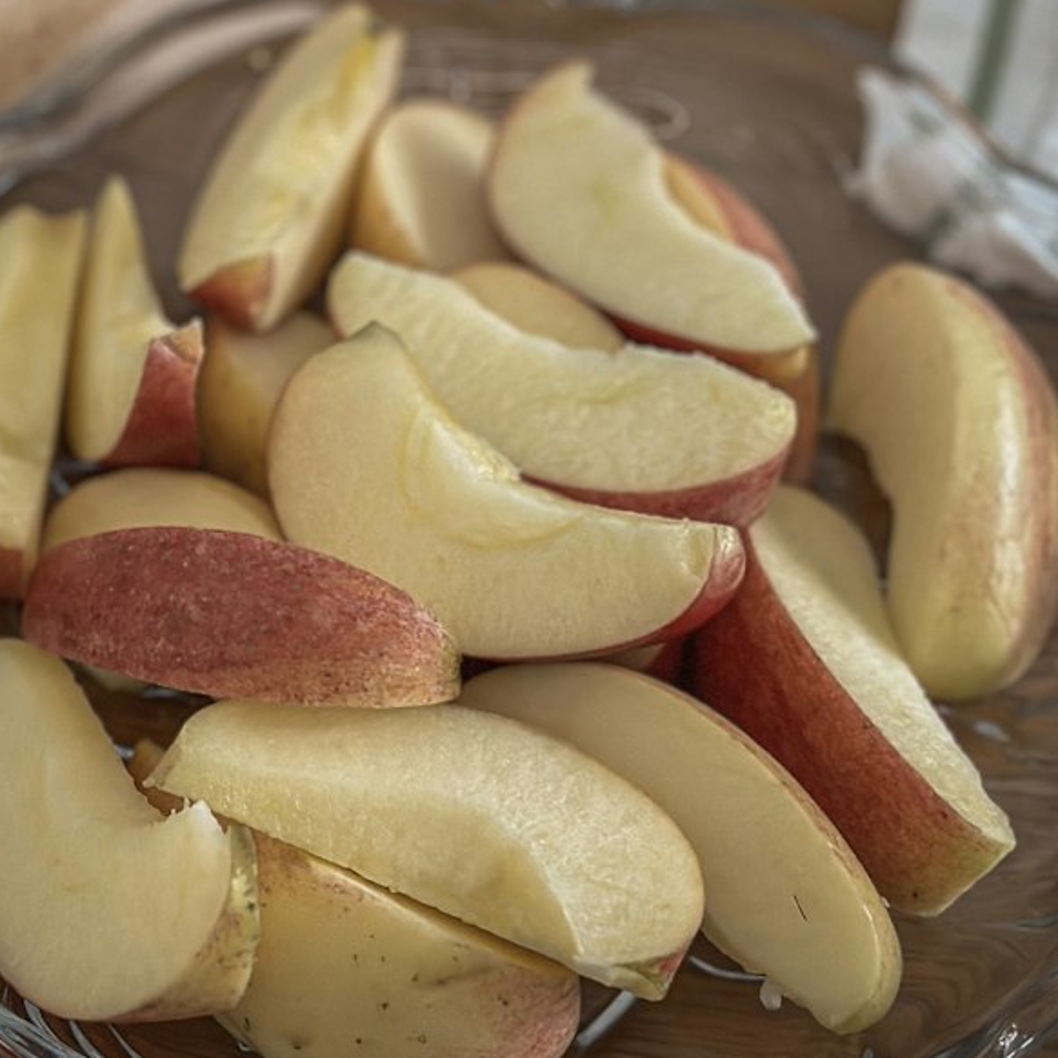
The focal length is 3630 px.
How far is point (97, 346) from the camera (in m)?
0.569
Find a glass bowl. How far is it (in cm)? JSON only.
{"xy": [715, 1037], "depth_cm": 50.9}
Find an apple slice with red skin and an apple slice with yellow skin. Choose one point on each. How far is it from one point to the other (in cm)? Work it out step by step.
Apple slice with red skin: at (475, 519), depth ≈ 51.9 cm
Apple slice with yellow skin: at (462, 826), depth ≈ 49.0 cm
Difference in the image plane ≈ 3.9 cm
Depth difference = 51.9 − 49.0 = 2.9 cm
Total distance = √(difference in the image plane² + depth difference²) = √(3.9² + 2.9²) = 4.9 cm
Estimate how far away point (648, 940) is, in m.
0.485
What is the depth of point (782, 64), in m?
0.648
